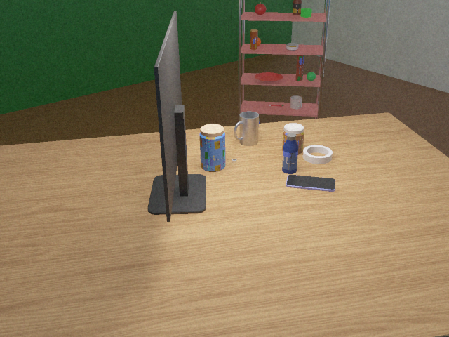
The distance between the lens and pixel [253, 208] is 1.38 m.
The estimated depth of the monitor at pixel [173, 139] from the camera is 1.28 m.
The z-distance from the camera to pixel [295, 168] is 1.56 m.
